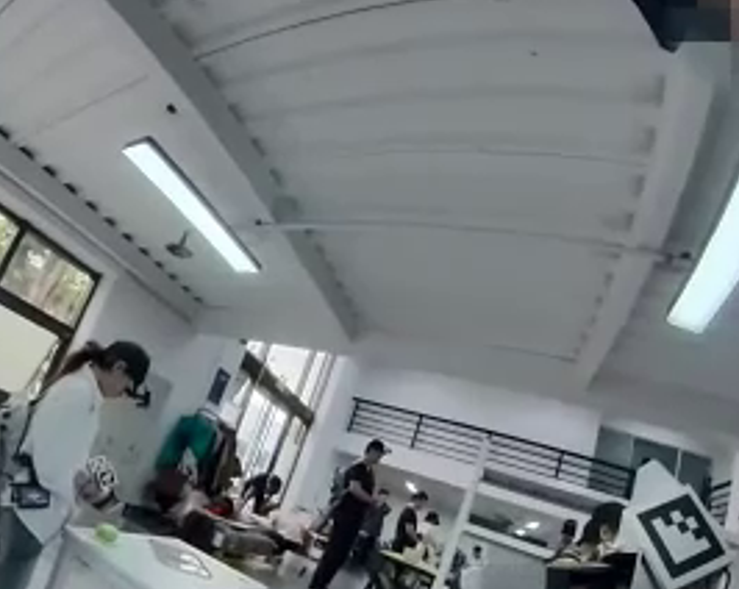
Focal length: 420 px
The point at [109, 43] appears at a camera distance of 1.85 metres.
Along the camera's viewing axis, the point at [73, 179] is 2.93 metres out.
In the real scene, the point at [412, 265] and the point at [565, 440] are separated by 4.92 metres, point to point.
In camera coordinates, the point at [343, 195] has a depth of 2.69 metres.
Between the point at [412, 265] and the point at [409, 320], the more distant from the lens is the point at [409, 320].
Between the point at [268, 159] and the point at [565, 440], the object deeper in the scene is the point at [565, 440].
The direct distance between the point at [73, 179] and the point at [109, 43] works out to 1.57 metres.
